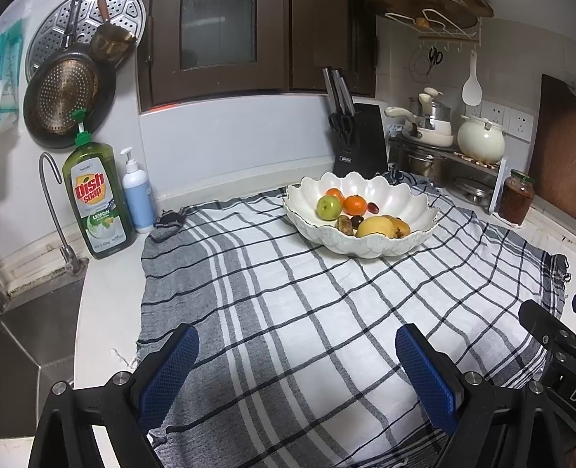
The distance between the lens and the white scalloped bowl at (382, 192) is 533 mm.
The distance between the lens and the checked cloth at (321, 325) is 284 mm.
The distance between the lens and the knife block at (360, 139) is 620 mm.
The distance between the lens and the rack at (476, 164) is 541 mm.
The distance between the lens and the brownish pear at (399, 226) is 401 mm.
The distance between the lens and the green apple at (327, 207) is 471 mm.
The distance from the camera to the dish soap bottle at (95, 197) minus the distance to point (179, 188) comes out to -200 mm.
